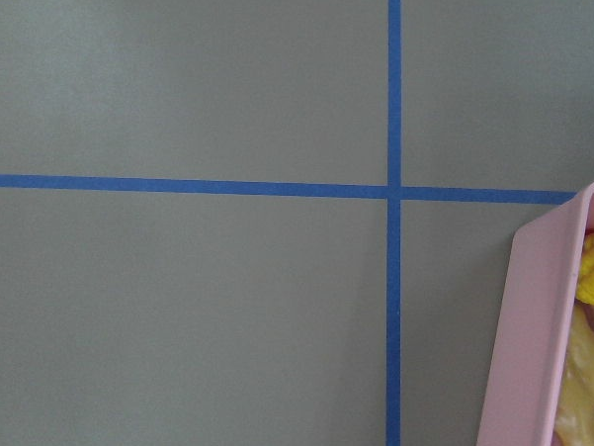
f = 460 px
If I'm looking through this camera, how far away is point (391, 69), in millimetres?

~358 millimetres

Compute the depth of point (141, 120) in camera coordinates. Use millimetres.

~358 millimetres

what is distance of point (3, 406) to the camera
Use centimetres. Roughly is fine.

~33 centimetres

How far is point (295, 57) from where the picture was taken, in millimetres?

~362 millimetres

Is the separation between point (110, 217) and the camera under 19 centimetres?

no

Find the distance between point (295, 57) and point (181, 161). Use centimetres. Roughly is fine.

~12 centimetres

